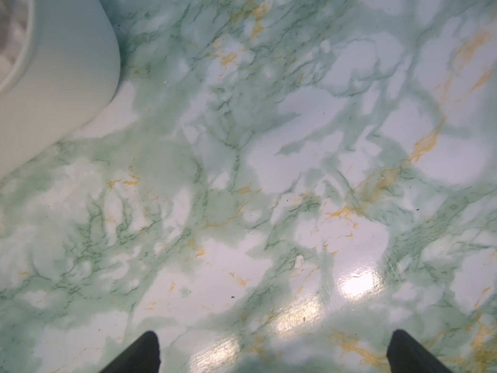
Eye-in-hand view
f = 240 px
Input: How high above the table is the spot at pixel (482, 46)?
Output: 0.0 inches
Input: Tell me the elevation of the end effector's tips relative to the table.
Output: 4.0 inches
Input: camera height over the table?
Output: 7.5 inches
